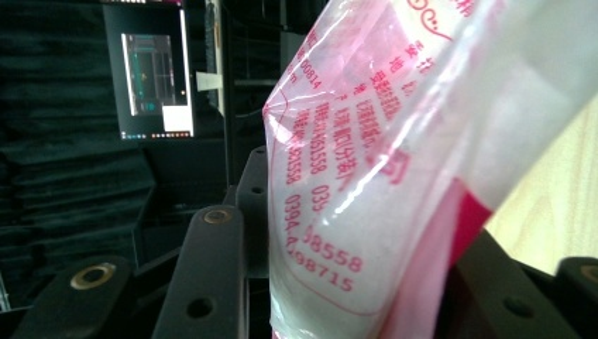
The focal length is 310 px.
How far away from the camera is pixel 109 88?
2598mm

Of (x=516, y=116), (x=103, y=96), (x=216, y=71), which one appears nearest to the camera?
(x=516, y=116)

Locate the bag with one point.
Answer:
(353, 175)

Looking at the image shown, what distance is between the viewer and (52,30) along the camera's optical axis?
2.422m

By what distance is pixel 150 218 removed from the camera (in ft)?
7.706

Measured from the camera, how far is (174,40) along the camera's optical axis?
2.378 m

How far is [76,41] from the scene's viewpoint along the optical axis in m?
2.474

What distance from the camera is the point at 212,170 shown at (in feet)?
9.349

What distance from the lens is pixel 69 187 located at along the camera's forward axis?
2783mm

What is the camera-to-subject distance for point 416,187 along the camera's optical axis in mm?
57

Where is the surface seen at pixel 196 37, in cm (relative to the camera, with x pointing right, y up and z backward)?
(-80.6, 104.1, -239.8)

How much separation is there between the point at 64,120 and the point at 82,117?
147 millimetres

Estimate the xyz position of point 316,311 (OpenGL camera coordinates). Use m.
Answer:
(0.004, -0.031, -0.067)

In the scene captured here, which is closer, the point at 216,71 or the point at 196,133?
the point at 216,71

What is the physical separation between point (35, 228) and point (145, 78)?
5.918 ft

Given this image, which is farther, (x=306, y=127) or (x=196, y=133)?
(x=196, y=133)

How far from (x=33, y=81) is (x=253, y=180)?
3.312 m

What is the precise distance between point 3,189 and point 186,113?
1775 mm
